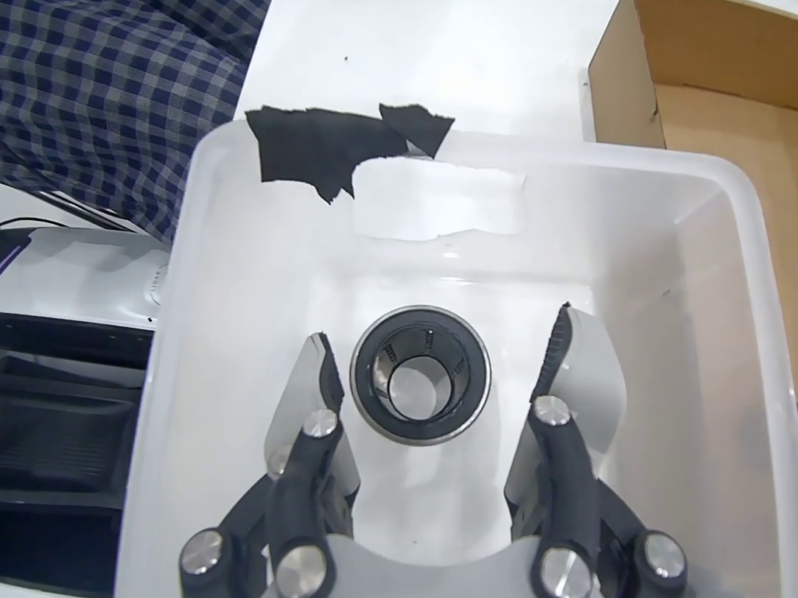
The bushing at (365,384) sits 12.3 cm from the camera.
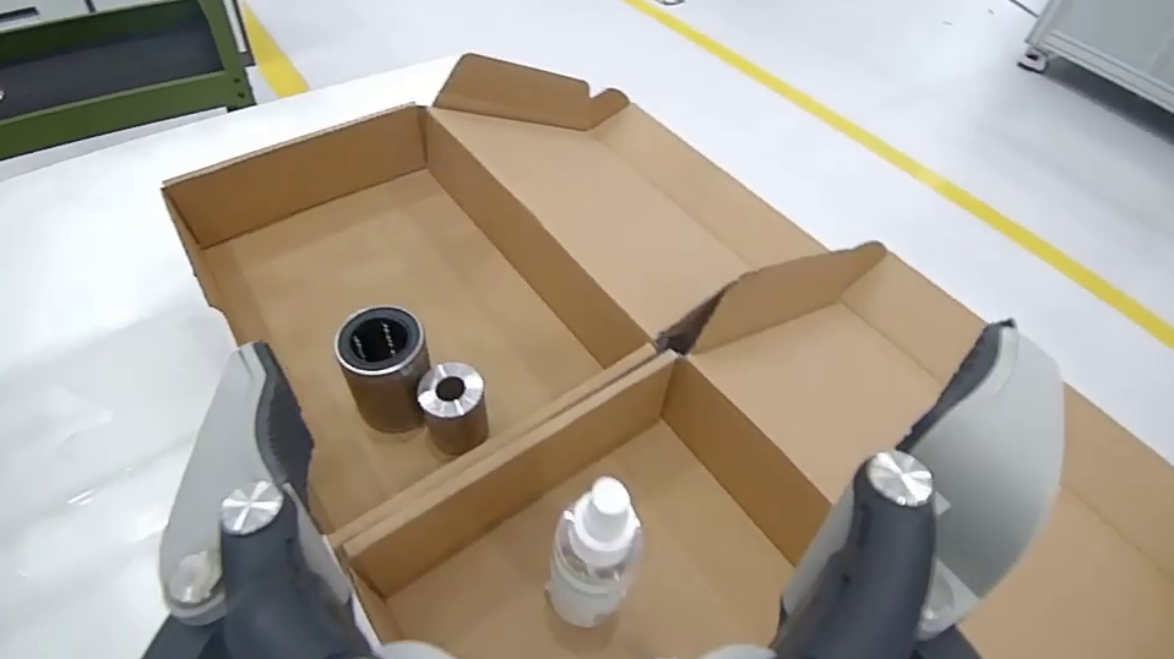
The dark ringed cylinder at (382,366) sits 32.8 cm from the camera.
